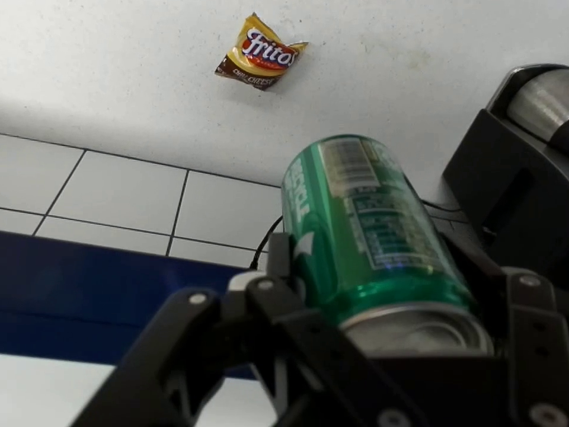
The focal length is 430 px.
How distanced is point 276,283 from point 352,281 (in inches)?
0.90

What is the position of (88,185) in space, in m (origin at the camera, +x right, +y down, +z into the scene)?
(-0.348, -0.050, 0.773)

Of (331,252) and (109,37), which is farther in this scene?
(109,37)

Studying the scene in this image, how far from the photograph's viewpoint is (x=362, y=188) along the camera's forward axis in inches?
5.66

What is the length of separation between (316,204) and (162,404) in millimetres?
81

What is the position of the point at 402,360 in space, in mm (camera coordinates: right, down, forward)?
(26, 32, 96)

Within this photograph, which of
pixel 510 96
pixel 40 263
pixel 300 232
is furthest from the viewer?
pixel 510 96

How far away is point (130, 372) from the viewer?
0.296ft

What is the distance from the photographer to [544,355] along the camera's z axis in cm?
8.7

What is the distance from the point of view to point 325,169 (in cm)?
15.8

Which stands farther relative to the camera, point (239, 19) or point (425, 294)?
point (239, 19)

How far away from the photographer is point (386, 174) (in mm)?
154

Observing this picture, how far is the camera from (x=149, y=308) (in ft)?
0.750

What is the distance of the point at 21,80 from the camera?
0.776 metres

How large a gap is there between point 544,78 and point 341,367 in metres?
0.844

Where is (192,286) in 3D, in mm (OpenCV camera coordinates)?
(-53, 41, 248)

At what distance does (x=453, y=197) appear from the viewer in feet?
3.098

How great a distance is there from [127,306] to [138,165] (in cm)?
68.6

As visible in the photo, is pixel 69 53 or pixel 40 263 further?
pixel 69 53

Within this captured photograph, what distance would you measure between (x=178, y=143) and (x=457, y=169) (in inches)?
21.98

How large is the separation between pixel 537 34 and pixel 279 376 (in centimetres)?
82.8

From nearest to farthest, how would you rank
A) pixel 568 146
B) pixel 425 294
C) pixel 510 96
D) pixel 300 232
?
pixel 425 294
pixel 300 232
pixel 568 146
pixel 510 96

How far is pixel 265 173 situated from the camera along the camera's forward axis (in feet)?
2.968
